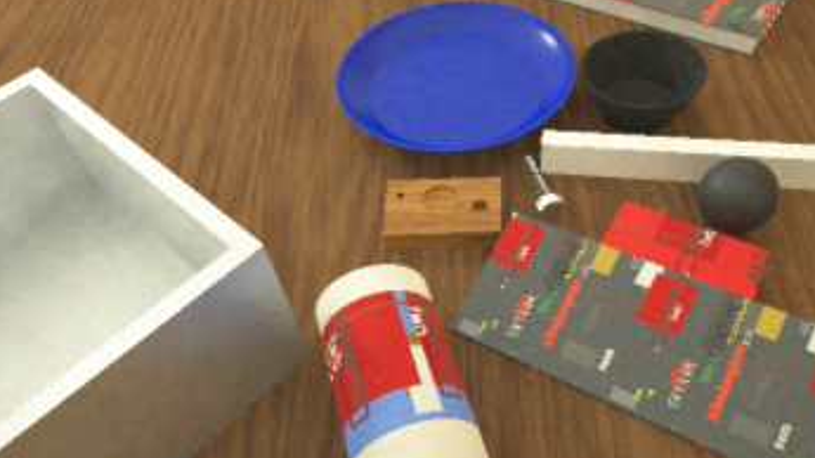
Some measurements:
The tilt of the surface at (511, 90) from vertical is 90°.
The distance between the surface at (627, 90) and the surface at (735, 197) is 13 centimeters.
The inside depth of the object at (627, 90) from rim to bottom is 3 centimeters.
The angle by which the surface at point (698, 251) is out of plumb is 90°.
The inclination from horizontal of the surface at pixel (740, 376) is 14°.
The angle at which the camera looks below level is 49°.
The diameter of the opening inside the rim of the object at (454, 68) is 15 centimeters.
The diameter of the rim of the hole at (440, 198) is 2 centimeters.
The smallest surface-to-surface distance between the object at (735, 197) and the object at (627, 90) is 5 centimeters.
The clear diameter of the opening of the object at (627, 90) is 7 centimeters.
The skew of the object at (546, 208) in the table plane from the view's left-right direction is 77°.
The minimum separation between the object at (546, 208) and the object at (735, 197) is 7 centimeters.
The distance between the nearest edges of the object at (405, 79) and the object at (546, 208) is 1 centimeter.
